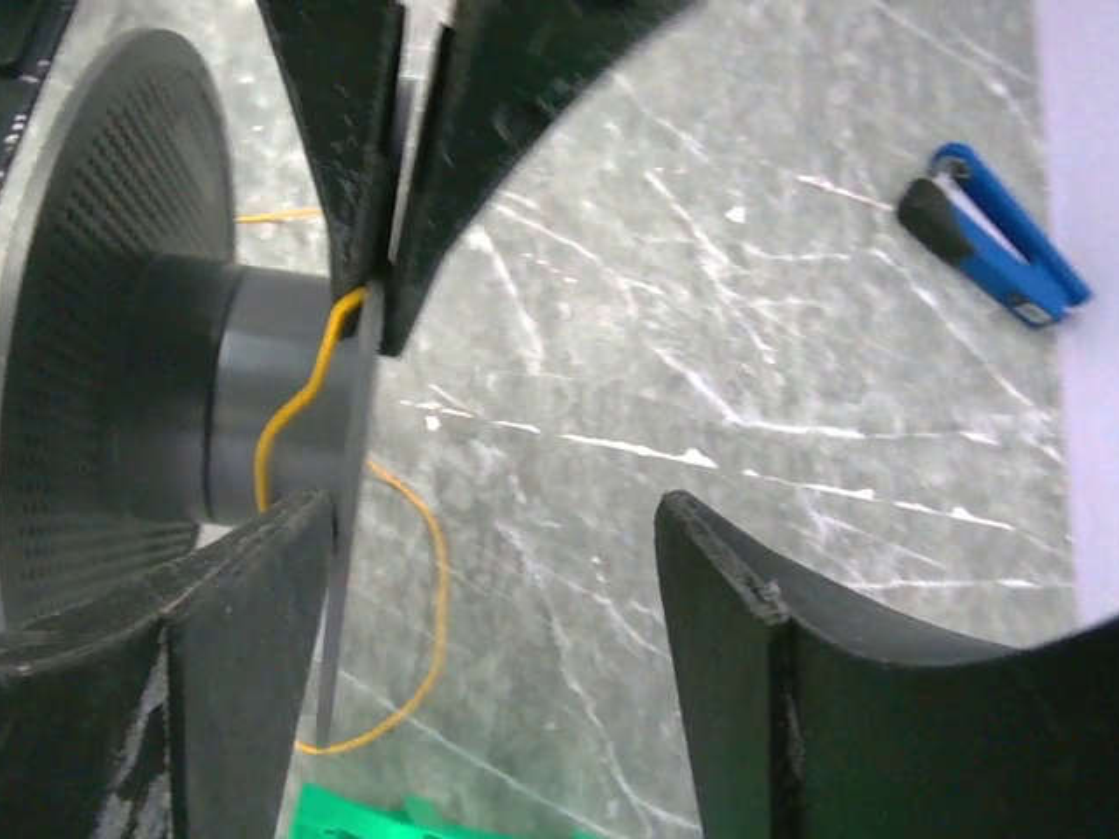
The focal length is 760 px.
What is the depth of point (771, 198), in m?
0.537
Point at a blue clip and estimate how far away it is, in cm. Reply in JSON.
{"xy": [962, 214], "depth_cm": 53.9}
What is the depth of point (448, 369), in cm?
44.6
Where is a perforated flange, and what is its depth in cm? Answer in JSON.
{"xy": [128, 193], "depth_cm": 18.0}
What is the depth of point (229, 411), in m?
0.194
